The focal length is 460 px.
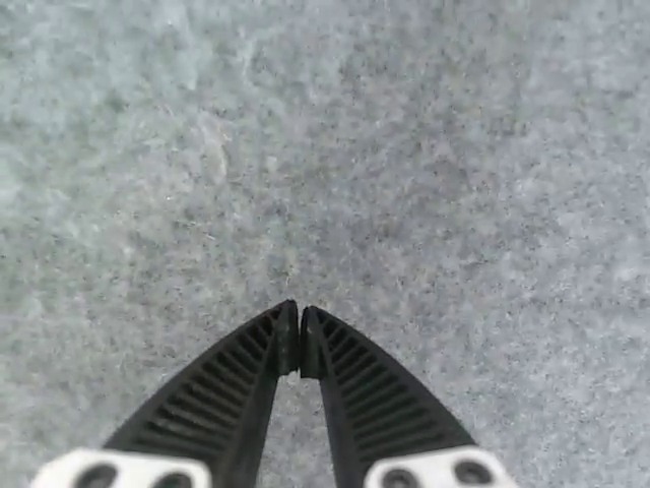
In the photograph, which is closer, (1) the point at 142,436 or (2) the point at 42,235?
(1) the point at 142,436

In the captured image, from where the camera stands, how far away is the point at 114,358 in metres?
0.151

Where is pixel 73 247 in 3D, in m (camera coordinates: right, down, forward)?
(-0.084, 0.001, 0.148)

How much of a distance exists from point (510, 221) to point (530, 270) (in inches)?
0.76

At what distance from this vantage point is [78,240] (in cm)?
14.8

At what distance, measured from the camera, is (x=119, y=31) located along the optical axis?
0.472 ft

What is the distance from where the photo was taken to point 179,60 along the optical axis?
0.479 ft

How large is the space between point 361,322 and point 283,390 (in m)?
0.035

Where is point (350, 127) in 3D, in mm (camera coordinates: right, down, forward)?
(5, -39, 153)

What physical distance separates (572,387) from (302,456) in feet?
0.328

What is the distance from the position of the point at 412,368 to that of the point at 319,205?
0.066m

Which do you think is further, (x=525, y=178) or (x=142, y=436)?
(x=525, y=178)

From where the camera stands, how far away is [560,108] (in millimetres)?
159

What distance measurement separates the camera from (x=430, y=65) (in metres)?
0.154

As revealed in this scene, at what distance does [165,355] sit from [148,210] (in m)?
0.048

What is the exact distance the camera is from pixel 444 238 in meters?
0.159

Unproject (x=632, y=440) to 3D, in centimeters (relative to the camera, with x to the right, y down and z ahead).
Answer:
(11.1, 7.3, 17.1)

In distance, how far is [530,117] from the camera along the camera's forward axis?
0.519ft

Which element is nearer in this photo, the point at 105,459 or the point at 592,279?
the point at 105,459

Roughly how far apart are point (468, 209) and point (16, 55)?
154 mm

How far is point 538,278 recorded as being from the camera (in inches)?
6.42
